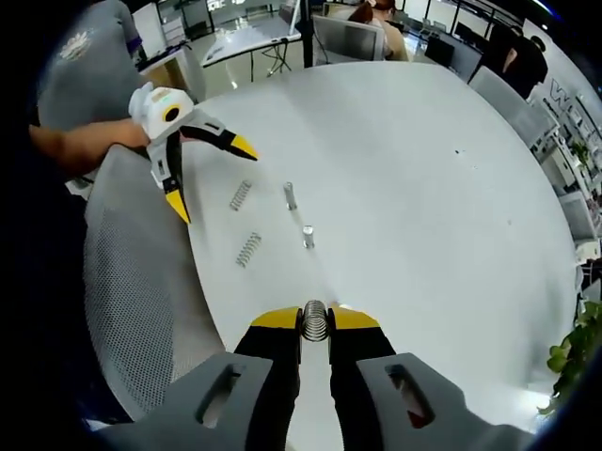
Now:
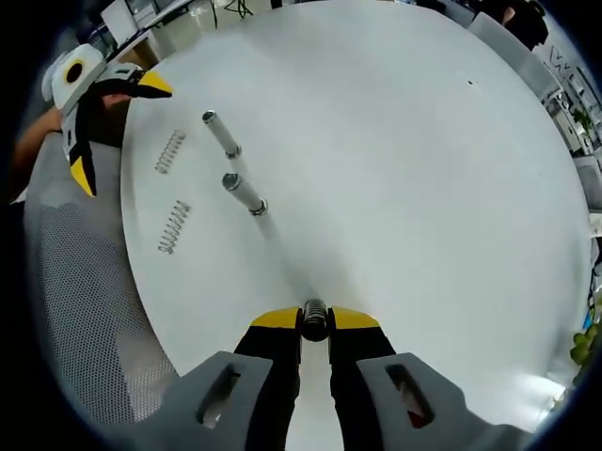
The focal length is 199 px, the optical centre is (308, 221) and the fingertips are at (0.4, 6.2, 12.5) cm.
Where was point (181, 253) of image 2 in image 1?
[254, 268]
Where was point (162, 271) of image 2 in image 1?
[235, 279]
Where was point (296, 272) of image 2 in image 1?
[331, 291]
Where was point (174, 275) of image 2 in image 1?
[247, 283]
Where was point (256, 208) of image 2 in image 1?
[309, 242]
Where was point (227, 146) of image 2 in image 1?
[291, 203]
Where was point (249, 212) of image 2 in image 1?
[304, 246]
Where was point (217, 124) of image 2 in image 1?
[292, 192]
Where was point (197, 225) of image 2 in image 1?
[266, 252]
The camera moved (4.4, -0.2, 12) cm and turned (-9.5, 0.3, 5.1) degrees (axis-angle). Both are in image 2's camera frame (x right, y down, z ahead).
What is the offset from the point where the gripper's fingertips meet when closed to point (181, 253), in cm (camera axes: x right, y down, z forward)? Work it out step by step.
Same point in image 1: (254, 268)
Lens distortion: too large to triangulate
Depth ≈ 16.0 cm
Right of the camera ≈ -12.1 cm
Down from the camera ≈ 3.0 cm
From the fingertips = (right, down, depth) - fingertips = (-12.1, 3.0, 16.0) - (0.4, 6.2, 12.5) = (-12.5, -3.2, 3.5) cm
Between the fingers? no
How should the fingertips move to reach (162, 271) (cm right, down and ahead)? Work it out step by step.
Same point in image 1: (235, 279)
Lens distortion: too large to triangulate
Depth ≈ 15.7 cm
Right of the camera ≈ -14.8 cm
Down from the camera ≈ 5.0 cm
From the fingertips = (right, down, depth) - fingertips = (-14.8, 5.0, 15.7) - (0.4, 6.2, 12.5) = (-15.2, -1.2, 3.2) cm
Between the fingers? no
